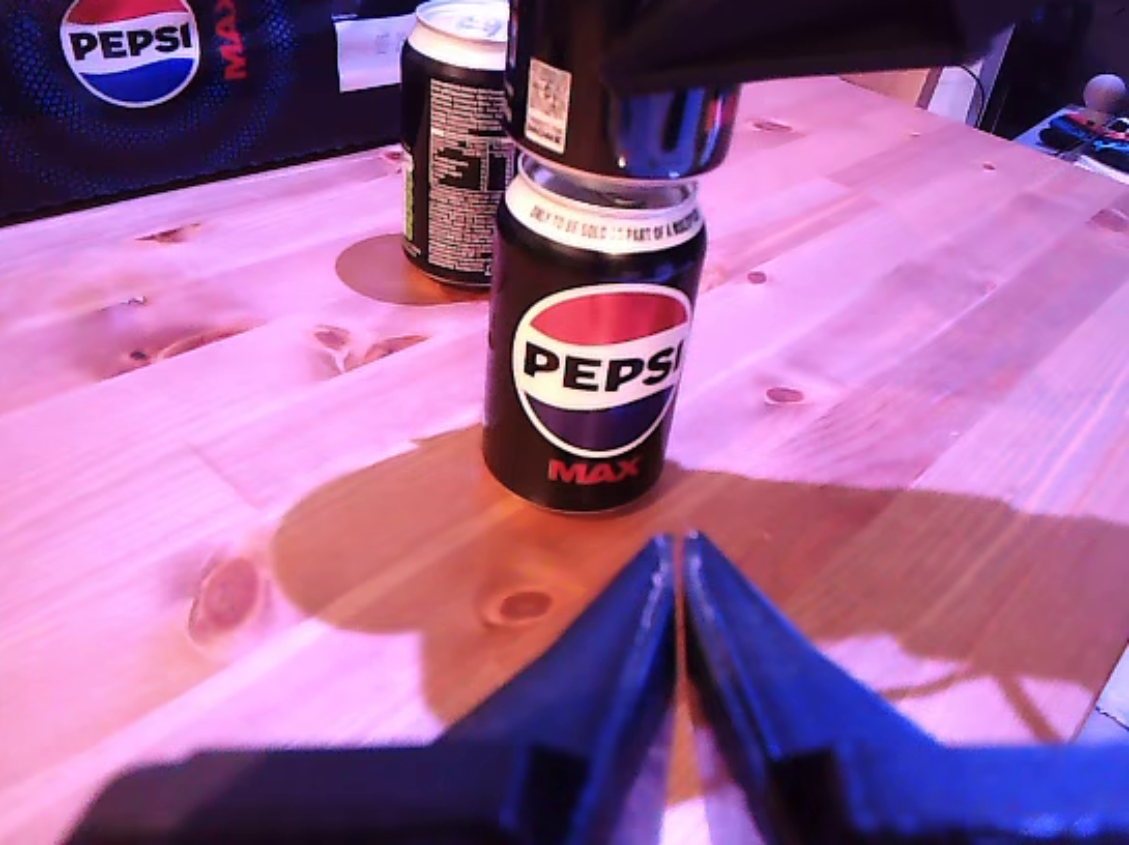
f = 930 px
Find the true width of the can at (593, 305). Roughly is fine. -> ~6 cm
